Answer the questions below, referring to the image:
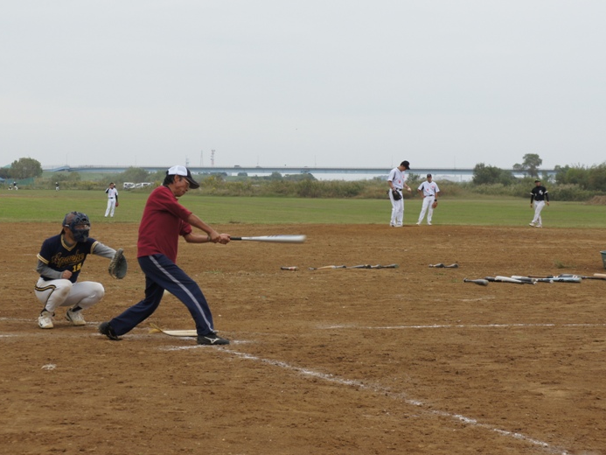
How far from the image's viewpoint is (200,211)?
49582 mm

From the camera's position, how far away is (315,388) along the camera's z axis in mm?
7696

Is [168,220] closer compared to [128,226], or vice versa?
[168,220]

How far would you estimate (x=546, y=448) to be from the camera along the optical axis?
6149 millimetres

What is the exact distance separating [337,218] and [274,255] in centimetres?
2340

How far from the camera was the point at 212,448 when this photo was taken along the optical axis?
5.93 meters

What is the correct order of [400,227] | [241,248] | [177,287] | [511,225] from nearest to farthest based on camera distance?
[177,287], [241,248], [400,227], [511,225]

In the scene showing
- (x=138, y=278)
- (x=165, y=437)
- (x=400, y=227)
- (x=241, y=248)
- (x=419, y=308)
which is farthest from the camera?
(x=400, y=227)

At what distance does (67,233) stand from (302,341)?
3.02 meters

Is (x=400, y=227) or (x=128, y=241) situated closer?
(x=128, y=241)

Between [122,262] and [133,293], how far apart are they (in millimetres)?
4062

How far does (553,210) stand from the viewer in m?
59.6

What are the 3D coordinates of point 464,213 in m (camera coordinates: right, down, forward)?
(9.43, -0.83, 52.62)

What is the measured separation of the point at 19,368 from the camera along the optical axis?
8.25m

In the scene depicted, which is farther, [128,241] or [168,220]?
[128,241]

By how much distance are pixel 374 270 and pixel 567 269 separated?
167 inches

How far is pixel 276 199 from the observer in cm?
7713

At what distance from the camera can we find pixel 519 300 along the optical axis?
1390cm

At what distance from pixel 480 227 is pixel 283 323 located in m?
23.3

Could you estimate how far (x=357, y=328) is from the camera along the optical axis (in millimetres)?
10986

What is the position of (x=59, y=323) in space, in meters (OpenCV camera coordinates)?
(-3.07, 1.21, 11.07)

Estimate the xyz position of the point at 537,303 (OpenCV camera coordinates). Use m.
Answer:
(3.52, 1.14, 13.59)

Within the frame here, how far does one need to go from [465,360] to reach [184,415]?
11.3 ft
